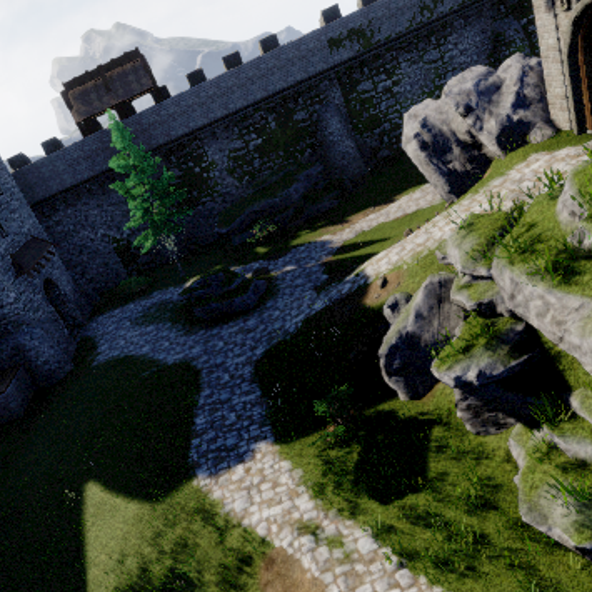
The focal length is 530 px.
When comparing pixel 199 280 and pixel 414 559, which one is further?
pixel 199 280

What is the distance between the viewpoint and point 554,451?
11.6 meters

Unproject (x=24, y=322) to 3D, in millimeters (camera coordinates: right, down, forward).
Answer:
(-14479, 1403, 26655)

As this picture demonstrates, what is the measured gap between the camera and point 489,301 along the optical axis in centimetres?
1311

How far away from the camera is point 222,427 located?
57.7 ft

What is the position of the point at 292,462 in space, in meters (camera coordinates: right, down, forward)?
(-0.16, 4.71, 14.94)

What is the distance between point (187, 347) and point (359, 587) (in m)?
15.0

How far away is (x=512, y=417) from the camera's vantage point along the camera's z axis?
42.1ft

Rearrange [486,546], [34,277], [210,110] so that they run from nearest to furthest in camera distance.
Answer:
[486,546] → [34,277] → [210,110]

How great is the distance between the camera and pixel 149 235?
1262 inches

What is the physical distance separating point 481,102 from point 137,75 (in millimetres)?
25660

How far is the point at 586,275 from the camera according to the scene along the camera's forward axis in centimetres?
1011

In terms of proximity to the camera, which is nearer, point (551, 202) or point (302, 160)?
point (551, 202)

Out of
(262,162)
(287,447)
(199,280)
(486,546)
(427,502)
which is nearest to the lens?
(486,546)

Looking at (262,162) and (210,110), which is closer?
(210,110)

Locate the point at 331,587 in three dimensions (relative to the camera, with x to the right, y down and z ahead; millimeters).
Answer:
(693, 6208, 11232)

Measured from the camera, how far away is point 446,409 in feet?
47.7

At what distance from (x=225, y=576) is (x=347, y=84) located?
34916 mm

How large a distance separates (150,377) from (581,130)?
18025 mm

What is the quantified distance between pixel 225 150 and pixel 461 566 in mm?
33861

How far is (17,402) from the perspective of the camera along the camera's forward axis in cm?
2457

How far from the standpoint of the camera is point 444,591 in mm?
10367

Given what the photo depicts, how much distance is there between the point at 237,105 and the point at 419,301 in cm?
2757
